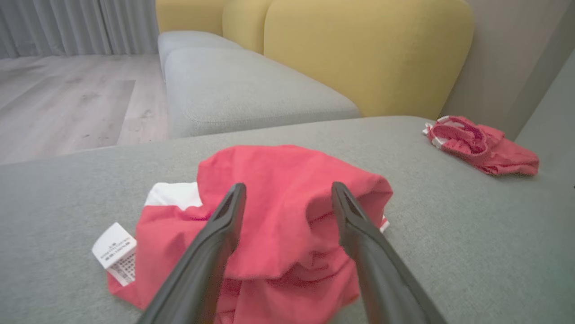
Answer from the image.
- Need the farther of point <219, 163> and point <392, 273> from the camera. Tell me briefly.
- point <219, 163>
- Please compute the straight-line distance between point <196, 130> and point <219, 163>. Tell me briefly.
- Around 387 mm, point to point.
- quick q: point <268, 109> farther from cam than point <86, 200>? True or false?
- True
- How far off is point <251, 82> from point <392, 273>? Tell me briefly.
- approx 705 mm
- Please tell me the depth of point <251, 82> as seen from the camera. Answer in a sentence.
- That's 679 mm.
